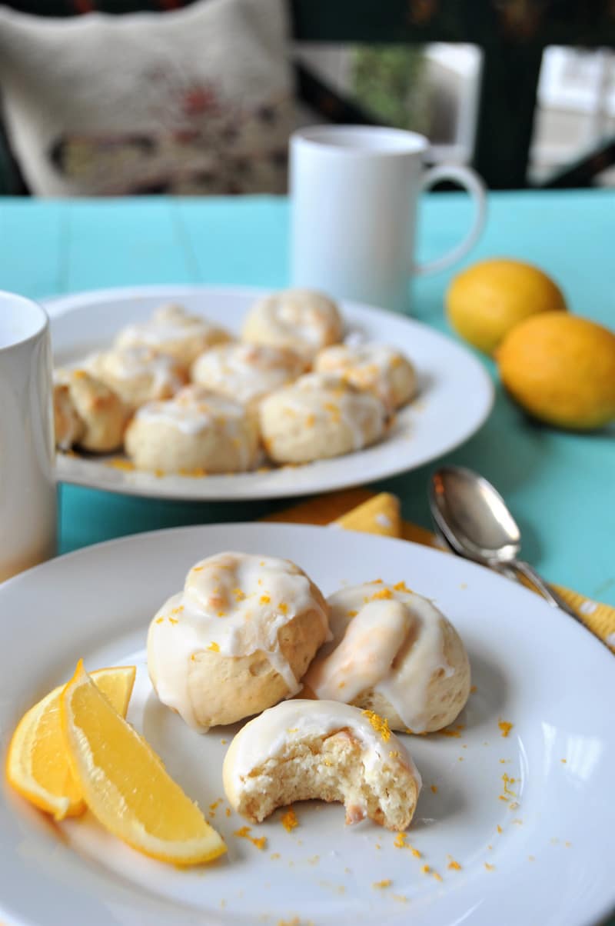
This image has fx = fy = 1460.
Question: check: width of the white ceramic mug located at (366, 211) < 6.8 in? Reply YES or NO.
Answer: YES.

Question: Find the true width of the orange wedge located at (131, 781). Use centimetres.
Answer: 2.8 cm.

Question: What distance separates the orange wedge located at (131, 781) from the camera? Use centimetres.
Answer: 48.7 cm.

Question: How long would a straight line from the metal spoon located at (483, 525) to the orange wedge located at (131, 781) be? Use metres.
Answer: 0.211 m.

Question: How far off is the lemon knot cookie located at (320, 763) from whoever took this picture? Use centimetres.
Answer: 49.6 cm.

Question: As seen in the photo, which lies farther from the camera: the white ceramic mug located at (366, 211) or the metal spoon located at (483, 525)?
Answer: The white ceramic mug.

